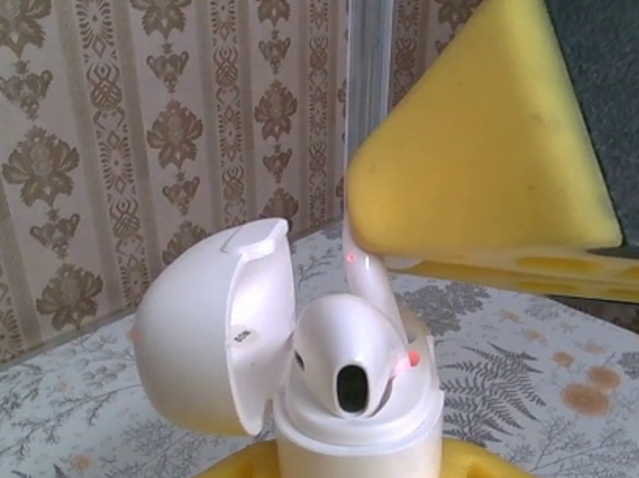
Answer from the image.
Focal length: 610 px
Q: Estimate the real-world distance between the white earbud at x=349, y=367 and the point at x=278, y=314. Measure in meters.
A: Roughly 0.019 m
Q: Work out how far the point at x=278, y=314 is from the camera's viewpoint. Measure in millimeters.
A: Roughly 82 mm
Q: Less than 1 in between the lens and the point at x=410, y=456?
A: No
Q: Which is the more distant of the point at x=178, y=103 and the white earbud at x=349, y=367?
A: The point at x=178, y=103
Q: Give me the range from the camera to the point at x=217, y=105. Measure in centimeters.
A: Roughly 67.9 cm
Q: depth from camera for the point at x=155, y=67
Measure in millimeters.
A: Roughly 613 mm
